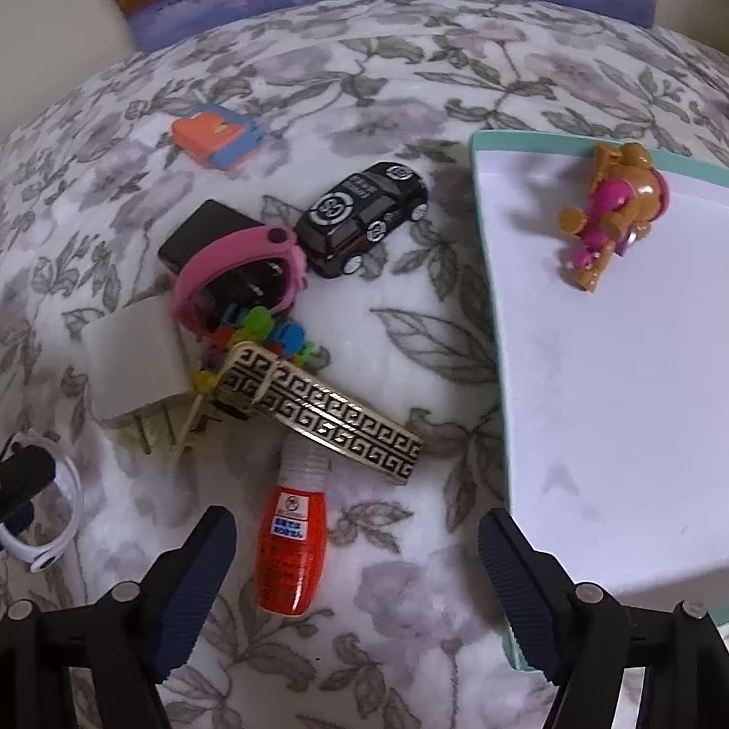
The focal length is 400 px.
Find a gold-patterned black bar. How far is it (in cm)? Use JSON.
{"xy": [327, 415], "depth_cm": 14.0}
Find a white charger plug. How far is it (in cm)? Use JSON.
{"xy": [139, 363], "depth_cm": 13.6}
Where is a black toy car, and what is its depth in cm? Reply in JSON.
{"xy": [363, 217], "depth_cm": 16.2}
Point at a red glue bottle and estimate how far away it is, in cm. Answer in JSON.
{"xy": [295, 541], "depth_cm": 14.6}
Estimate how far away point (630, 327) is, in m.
0.150
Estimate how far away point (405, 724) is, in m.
0.138
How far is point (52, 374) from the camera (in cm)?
21.2
